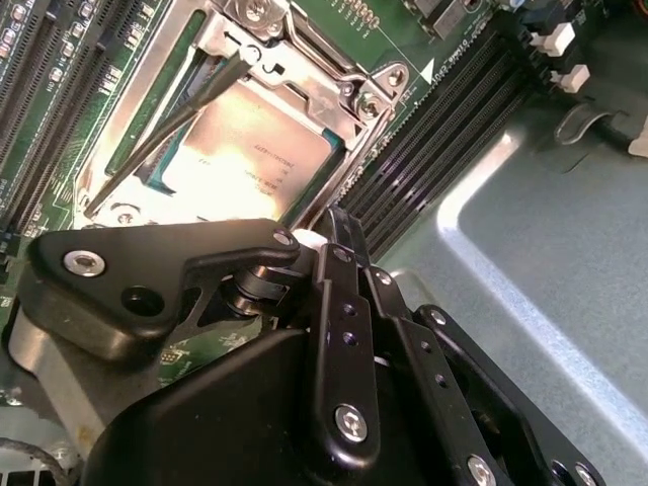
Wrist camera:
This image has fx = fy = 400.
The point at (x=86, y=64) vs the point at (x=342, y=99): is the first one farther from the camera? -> No.
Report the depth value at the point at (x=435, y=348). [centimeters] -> 9.2cm.
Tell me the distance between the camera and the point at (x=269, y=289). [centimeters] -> 10.6cm.
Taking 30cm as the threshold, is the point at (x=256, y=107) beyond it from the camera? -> No.
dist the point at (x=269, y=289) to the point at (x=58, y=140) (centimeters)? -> 6.7cm.
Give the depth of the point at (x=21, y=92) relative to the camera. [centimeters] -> 9.3cm.
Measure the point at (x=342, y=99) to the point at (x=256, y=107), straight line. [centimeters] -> 2.7cm.
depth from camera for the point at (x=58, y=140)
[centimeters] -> 10.3cm.
